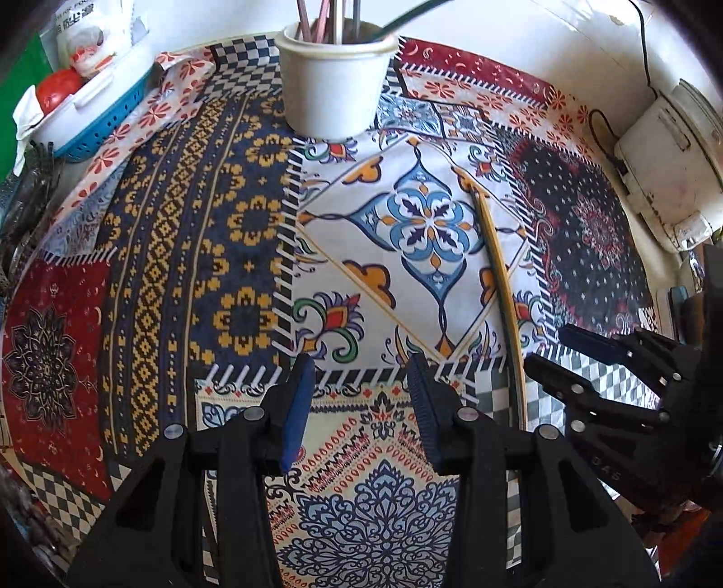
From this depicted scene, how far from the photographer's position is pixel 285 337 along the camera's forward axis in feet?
0.529

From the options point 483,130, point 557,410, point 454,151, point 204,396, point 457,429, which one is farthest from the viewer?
point 483,130

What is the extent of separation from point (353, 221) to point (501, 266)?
11.6 cm

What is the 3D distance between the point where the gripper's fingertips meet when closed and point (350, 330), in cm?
3.9

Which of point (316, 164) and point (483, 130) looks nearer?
point (316, 164)

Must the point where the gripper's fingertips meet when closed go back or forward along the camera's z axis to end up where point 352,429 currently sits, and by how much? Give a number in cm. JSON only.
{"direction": "forward", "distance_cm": 1.9}

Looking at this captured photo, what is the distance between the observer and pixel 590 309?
201 millimetres

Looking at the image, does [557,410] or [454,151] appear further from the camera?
[454,151]

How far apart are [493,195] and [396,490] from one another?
0.244m

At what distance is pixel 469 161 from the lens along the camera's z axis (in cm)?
23.0

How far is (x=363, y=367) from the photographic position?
0.162 meters

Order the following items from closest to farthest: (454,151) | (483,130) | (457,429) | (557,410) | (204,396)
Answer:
1. (457,429)
2. (204,396)
3. (557,410)
4. (454,151)
5. (483,130)

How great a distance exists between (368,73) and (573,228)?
25.0 cm

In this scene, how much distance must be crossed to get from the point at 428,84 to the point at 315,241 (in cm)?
26.4

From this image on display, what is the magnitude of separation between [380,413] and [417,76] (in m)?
0.369

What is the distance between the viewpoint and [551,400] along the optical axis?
17.0 centimetres

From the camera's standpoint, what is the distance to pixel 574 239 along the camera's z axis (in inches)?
8.80

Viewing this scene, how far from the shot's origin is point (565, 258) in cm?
21.3

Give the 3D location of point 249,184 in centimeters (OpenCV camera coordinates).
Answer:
(-8.6, -8.2, 19.0)

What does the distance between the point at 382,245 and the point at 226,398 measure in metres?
0.142

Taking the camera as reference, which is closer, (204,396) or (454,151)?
(204,396)

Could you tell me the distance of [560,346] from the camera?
0.605 ft

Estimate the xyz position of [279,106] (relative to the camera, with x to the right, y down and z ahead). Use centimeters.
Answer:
(-8.1, -18.2, 22.2)

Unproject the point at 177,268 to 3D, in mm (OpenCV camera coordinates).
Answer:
(-129, -15, 163)

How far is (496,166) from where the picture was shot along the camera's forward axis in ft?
0.765

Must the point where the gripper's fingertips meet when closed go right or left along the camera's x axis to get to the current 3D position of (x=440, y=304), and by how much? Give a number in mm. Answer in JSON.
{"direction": "right", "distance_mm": 52}

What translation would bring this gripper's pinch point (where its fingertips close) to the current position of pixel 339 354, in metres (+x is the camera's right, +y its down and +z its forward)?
(-0.013, 0.003, 0.032)
